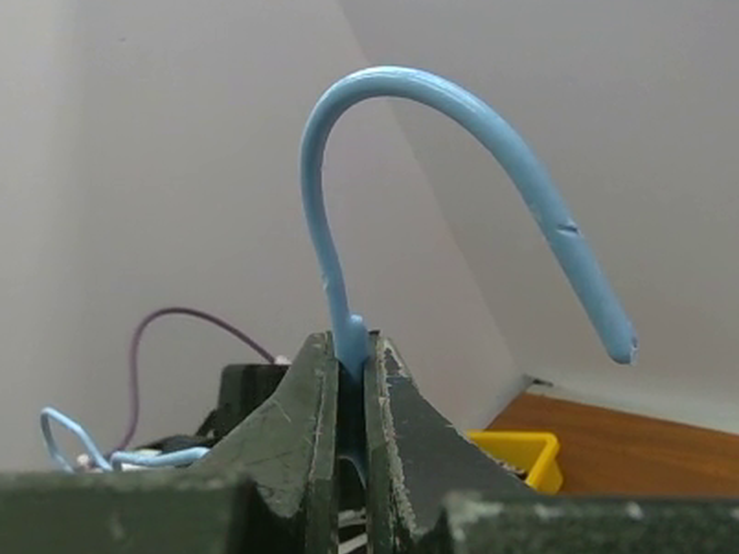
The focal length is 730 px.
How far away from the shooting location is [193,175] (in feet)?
2.812

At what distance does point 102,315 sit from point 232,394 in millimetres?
240

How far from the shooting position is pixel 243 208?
35.08 inches

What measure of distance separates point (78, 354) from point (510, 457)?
53.3 cm

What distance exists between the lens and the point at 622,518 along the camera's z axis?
33 millimetres

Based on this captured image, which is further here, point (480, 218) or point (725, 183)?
point (480, 218)

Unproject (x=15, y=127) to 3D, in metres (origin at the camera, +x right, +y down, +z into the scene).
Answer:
(-0.375, -0.158, 0.755)

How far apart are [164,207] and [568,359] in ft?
1.947

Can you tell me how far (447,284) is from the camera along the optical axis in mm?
1064

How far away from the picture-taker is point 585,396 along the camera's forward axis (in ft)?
3.378

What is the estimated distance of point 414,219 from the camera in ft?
3.378

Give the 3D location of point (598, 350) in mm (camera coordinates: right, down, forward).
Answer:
(307, 99, 976)

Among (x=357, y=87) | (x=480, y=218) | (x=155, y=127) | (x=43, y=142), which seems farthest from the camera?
(x=480, y=218)

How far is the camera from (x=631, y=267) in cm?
84.8

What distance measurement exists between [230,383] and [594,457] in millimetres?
485

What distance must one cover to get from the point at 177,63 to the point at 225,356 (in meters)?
0.354

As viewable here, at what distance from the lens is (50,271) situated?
0.775m

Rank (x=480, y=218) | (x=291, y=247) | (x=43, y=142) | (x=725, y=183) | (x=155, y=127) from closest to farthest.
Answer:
1. (x=725, y=183)
2. (x=43, y=142)
3. (x=155, y=127)
4. (x=291, y=247)
5. (x=480, y=218)

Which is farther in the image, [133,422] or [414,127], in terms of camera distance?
[414,127]

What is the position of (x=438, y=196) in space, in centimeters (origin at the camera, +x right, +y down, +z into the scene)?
(9.9, -11.6, 104.1)

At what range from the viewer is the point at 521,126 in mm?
847

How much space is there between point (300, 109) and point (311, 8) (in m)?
0.135

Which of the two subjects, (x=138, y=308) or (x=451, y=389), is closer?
(x=138, y=308)
